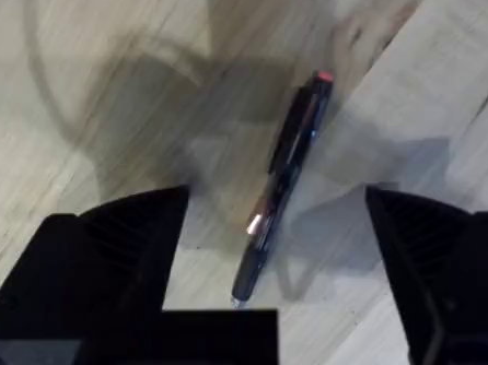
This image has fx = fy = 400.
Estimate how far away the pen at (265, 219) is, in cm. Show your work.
Physical size ≈ 13.2 cm
Edges: (235, 301), (321, 72)
Apparent size = sqrt((321 - 235)^2 + (301 - 72)^2) = 245 px
Depth = focal length * physical size / apparent size = 400 * 13.2 / 245 = 21.6 cm
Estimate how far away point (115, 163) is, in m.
0.201
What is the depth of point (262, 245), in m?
0.214
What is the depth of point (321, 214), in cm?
21.6
